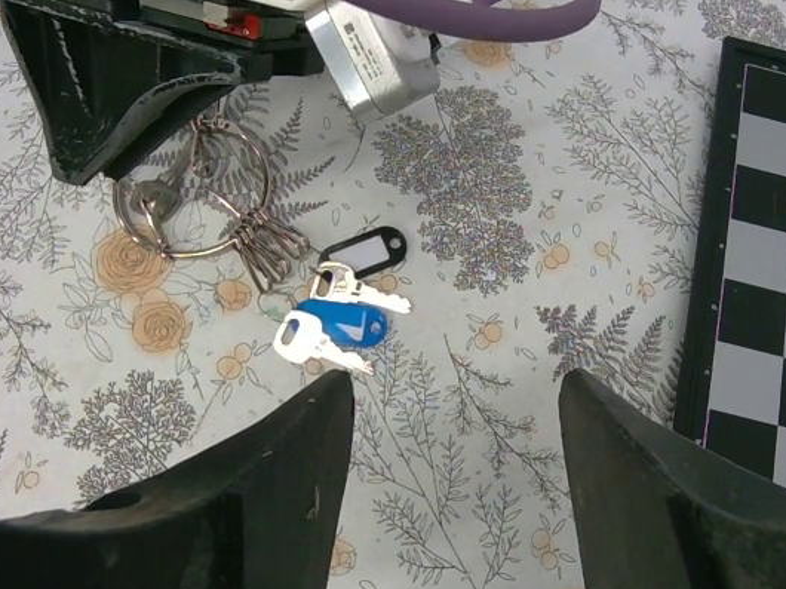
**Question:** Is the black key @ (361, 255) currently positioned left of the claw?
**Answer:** Yep

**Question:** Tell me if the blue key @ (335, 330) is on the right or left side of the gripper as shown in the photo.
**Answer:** Left

